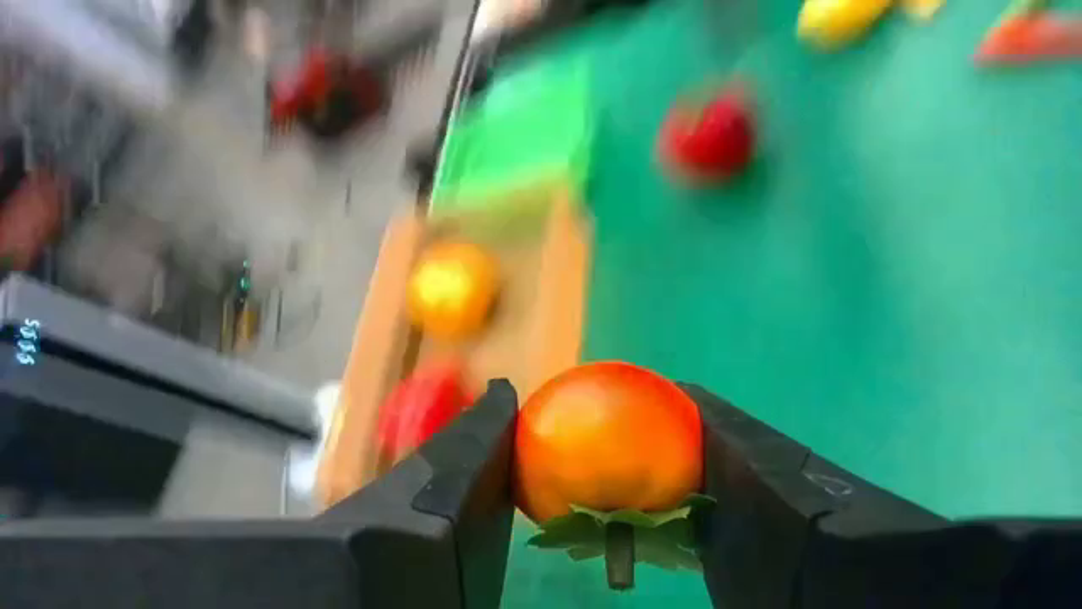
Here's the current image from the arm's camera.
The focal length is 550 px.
False or true: the orange fruit located at [457, 273] is not larger than the orange-red tomato located at [611, 425] in real life?
false
Picture this frame reflected across its vertical center line. On which side of the red pepper located at [426, 403], right or left, does the orange-red tomato located at [611, 425] land?
left
After mirroring the image left-to-right, would the red pepper located at [426, 403] sit to the right or left of the orange-red tomato located at [611, 425]?
right
Which wording, closer to or farther from, turns 'the red pepper located at [426, 403] is ___ the lens than the orange-red tomato located at [611, 425]' into an incorrect statement?
closer to
If pixel rows were numbered from the bottom of the photo upward, which of the orange-red tomato located at [611, 425] or the orange fruit located at [457, 273] would sit on a lower-numbered row?
the orange-red tomato
If they were matching objects, which would take up fewer pixels in this wrist-camera shot, the orange-red tomato located at [611, 425] or the orange fruit located at [457, 273]?
the orange fruit
